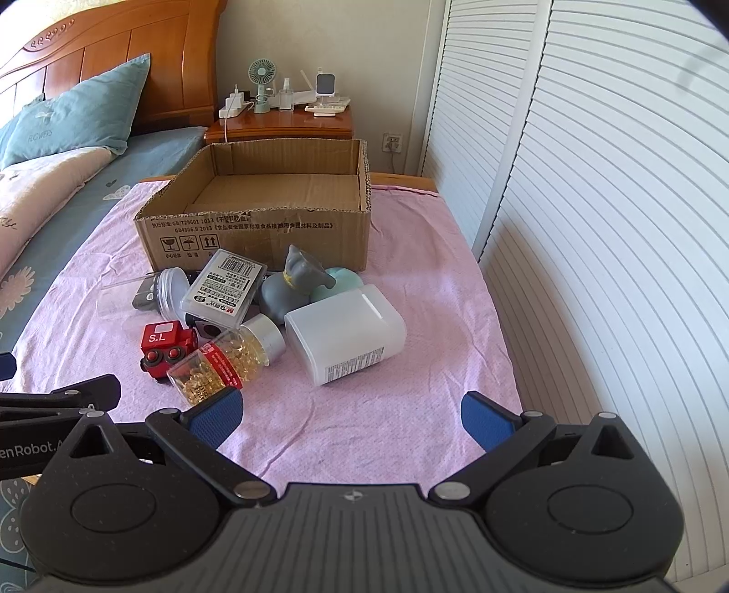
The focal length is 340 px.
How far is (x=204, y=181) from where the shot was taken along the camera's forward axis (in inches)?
18.25

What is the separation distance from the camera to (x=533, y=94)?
1.555ft

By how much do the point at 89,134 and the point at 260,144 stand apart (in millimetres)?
816

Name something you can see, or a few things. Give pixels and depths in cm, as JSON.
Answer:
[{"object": "open cardboard box", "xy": [255, 227], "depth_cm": 31.5}, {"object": "white plastic container", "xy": [346, 337], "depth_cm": 25.9}, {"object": "red toy train", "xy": [166, 344], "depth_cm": 25.3}, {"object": "pink cloth", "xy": [410, 255], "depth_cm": 40.1}, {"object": "capsule bottle", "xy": [223, 360], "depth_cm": 23.2}, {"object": "grey case", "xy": [226, 287], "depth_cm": 28.5}]

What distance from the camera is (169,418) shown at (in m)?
0.08

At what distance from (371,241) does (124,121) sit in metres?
1.04

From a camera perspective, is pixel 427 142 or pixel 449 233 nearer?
pixel 449 233

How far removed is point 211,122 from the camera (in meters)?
1.01

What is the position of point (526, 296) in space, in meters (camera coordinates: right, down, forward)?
(0.318, -0.031, 0.575)

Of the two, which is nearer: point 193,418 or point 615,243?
point 193,418

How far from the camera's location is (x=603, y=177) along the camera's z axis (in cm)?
34.7

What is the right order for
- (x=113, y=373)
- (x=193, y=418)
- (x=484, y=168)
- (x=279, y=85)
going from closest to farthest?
(x=193, y=418) → (x=113, y=373) → (x=484, y=168) → (x=279, y=85)

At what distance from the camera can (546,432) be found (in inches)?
2.93

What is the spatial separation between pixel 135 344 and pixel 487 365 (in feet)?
1.10

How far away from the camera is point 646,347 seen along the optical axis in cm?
28.9

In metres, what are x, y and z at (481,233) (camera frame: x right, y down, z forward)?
(0.301, -0.189, 0.756)

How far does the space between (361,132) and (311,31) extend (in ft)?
1.62

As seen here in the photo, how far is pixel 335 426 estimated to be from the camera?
248 mm
